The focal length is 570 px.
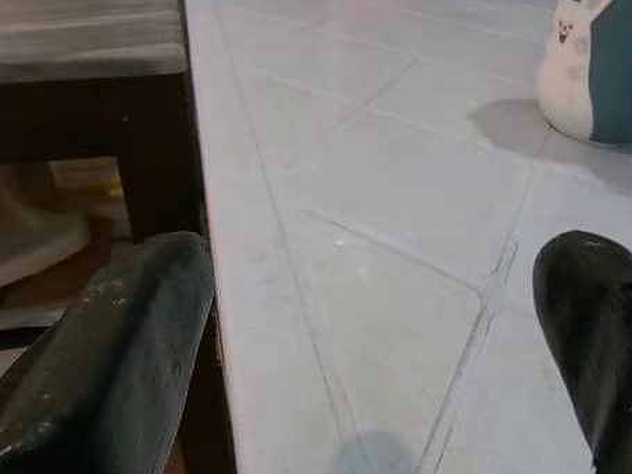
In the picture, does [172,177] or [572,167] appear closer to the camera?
[572,167]

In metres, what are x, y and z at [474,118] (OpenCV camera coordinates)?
(0.092, -0.069, 0.326)

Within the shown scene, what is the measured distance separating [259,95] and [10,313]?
2.260ft

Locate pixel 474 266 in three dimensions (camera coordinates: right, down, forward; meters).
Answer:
(0.061, 0.011, 0.214)

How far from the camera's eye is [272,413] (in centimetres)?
15.9

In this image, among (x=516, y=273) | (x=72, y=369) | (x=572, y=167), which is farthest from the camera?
(x=572, y=167)

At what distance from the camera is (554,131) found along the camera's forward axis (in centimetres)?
31.5

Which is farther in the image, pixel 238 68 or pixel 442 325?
pixel 238 68

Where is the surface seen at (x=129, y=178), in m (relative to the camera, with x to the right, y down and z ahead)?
(-0.158, -0.049, 0.482)

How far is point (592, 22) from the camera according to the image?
264 mm

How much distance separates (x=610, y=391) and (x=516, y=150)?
0.781ft

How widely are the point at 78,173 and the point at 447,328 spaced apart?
89.2cm

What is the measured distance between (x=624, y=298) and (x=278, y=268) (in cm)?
14.7

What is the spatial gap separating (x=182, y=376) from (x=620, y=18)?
0.261 m

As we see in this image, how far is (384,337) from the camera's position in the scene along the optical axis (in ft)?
0.603

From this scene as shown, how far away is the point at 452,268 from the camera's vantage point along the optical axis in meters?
0.213

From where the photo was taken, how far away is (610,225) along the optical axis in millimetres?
240

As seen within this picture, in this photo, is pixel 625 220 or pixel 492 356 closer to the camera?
pixel 492 356

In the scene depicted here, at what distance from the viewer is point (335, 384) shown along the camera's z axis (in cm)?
16.8

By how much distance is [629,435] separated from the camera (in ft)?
0.235

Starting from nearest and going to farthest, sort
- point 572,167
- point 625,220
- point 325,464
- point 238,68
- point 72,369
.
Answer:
point 72,369 → point 325,464 → point 625,220 → point 572,167 → point 238,68

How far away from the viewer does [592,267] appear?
85mm

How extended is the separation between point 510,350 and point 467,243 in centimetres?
5.8
